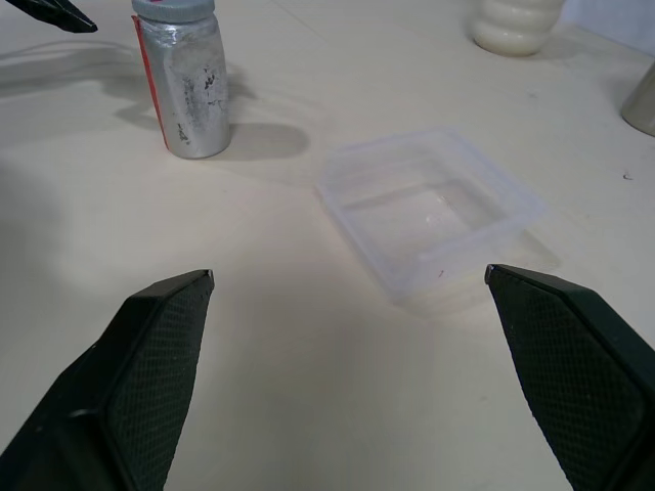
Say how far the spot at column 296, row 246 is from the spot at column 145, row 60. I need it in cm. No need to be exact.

17

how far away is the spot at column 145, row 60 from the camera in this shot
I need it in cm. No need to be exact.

28

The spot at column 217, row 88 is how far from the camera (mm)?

303

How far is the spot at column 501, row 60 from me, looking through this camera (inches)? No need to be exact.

21

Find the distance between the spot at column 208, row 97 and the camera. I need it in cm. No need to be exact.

30

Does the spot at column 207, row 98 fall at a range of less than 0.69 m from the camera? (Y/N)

Y

